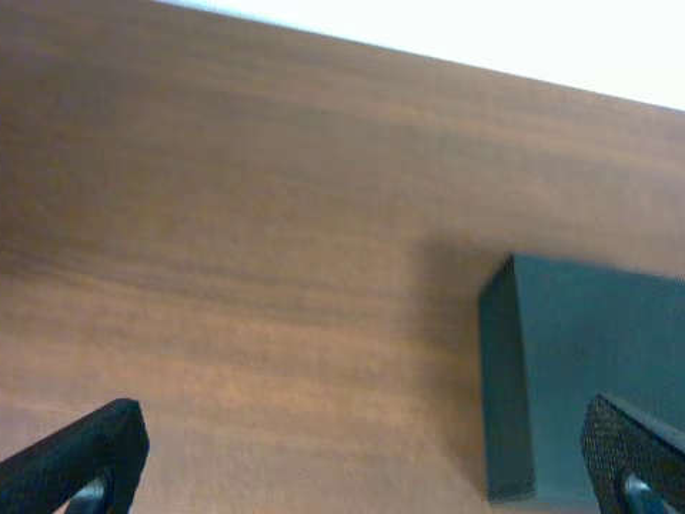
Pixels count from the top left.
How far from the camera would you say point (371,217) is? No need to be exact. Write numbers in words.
Four hundred seventy-nine millimetres.
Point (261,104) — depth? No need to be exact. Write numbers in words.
Five hundred forty-three millimetres.
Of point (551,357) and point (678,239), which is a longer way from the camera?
Point (678,239).
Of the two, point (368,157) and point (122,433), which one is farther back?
Point (368,157).
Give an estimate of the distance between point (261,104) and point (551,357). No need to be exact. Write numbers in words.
Four hundred ten millimetres.
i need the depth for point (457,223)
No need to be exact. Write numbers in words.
Four hundred eighty-eight millimetres.
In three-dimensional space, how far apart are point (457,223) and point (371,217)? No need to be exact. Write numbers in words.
Ninety-three millimetres.
